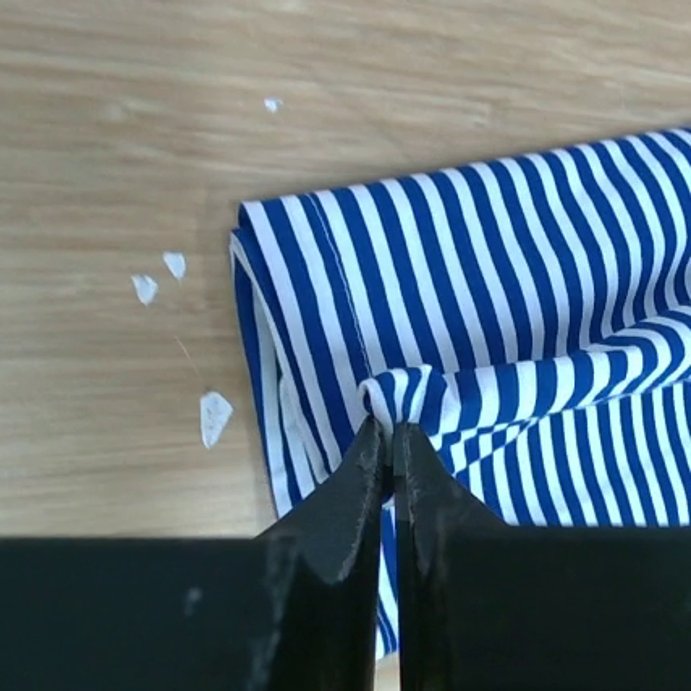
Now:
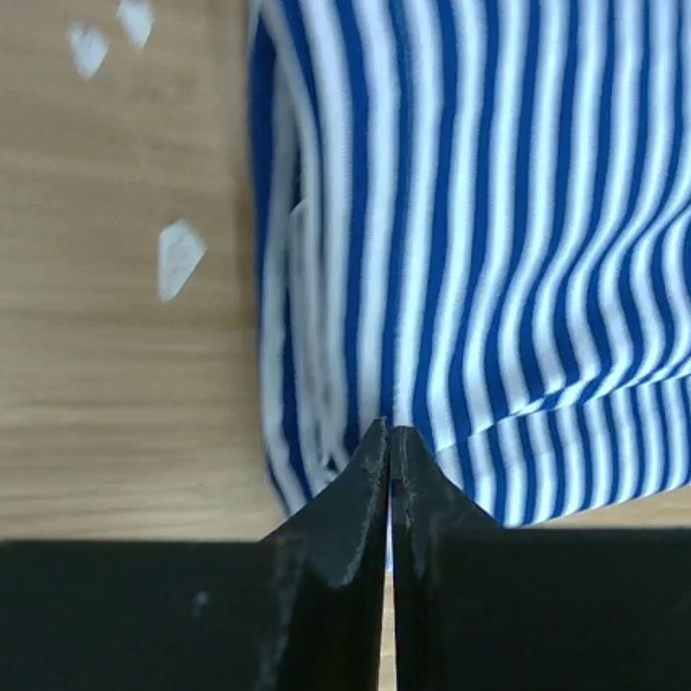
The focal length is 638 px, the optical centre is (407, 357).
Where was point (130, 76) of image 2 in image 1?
[173, 299]
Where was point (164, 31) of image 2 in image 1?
[194, 267]
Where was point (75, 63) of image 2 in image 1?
[137, 298]
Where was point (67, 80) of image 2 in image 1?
[132, 309]
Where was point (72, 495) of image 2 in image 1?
hidden
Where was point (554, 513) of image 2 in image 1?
hidden
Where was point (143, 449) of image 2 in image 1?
hidden
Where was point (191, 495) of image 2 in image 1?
hidden
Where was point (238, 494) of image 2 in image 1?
hidden
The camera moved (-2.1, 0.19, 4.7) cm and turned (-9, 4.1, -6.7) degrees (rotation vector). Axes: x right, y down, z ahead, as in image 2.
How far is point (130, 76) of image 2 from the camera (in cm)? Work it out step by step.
In image 1: (173, 299)
Lens distortion: small
Without the rotation = (173, 299) rotated by (9, -4.1, 6.7) degrees = (126, 161)
Shift in y = 161 − 76 = 85 px
Pixels from centre = 161 − 357 = -196 px
Depth = (focal length × move down − pixels from centre × move ahead) / shift = (638 × 0.19 − (-196) × 4.7) / 85 = (121.22 − (-921.2)) / 85 = 1042.42 / 85 = 12.3 cm
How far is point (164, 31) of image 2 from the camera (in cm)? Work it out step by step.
In image 1: (194, 267)
Lens distortion: small
Without the rotation = (194, 267) rotated by (9, -4.1, 6.7) degrees = (151, 129)
Shift in y = 129 − 31 = 98 px
Pixels from centre = 129 − 357 = -228 px
Depth = (focal length × move down − pixels from centre × move ahead) / shift = (638 × 0.19 − (-228) × 4.7) / 98 = (121.22 − (-1071.6)) / 98 = 1192.82 / 98 = 12.2 cm
